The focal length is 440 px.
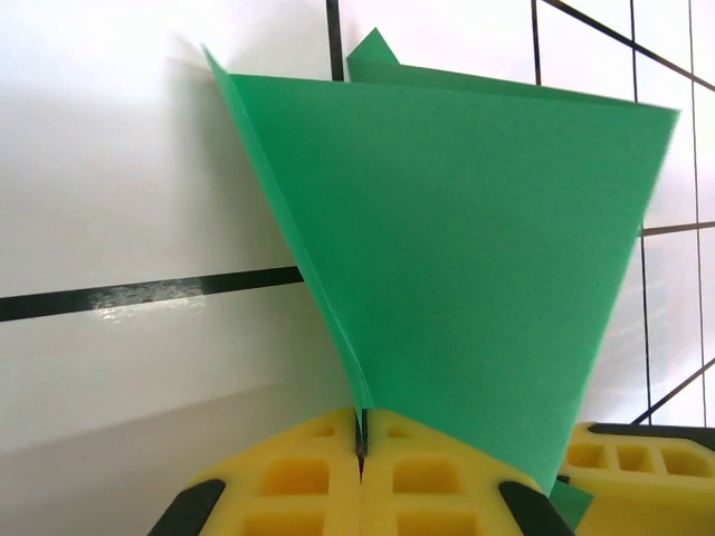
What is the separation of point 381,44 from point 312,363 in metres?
0.088

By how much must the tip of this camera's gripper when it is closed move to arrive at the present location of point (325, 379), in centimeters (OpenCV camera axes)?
(-0.9, -0.7, 1.8)

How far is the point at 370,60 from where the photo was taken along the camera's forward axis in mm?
118

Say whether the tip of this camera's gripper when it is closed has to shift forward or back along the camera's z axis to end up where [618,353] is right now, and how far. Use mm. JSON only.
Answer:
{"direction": "forward", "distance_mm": 126}

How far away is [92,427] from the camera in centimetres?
8.0

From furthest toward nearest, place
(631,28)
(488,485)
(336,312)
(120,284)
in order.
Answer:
(631,28)
(336,312)
(120,284)
(488,485)

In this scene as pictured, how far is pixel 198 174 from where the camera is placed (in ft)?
0.302

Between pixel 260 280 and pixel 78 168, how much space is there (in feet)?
0.136

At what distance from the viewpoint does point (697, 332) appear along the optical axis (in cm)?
29.8

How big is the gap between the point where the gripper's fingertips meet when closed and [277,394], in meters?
0.022

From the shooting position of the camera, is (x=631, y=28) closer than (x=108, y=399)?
No

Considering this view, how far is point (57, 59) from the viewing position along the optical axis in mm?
77

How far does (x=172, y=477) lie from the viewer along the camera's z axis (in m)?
0.089

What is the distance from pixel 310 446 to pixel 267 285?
4.0cm

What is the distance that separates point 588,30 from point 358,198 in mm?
177

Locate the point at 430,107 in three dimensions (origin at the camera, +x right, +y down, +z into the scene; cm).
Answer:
(1.5, -3.4, 9.1)

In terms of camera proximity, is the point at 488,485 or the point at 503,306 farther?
the point at 503,306

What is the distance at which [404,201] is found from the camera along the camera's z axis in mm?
96

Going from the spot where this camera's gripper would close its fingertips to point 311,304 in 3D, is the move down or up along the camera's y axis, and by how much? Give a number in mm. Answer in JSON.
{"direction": "up", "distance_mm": 26}

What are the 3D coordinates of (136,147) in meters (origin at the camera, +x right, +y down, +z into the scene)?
(-0.042, -0.024, 0.085)

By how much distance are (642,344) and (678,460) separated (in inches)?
5.39

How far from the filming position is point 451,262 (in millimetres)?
98

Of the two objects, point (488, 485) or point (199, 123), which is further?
point (199, 123)

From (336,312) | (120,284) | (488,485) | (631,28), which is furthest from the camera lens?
(631,28)

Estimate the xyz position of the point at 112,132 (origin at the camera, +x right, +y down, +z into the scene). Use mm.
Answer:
(-46, -26, 82)

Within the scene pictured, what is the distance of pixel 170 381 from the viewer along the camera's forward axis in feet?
0.290
